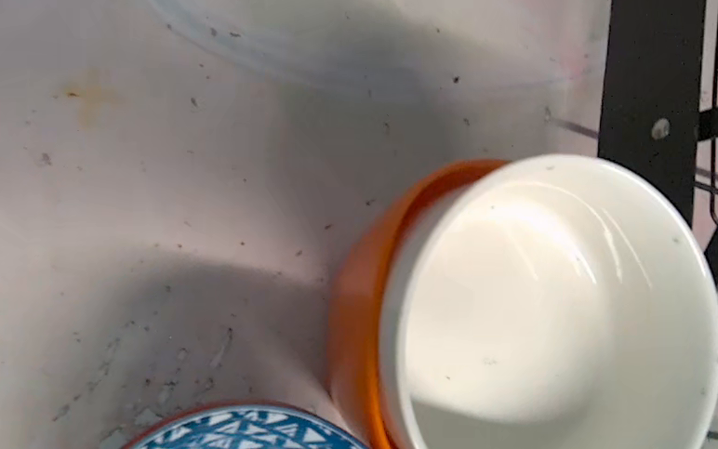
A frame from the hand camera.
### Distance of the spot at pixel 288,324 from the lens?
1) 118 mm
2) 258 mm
2)

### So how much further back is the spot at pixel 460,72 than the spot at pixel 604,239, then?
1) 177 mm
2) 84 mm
2)

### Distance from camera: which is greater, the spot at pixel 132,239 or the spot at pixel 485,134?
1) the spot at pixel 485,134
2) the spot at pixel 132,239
1)

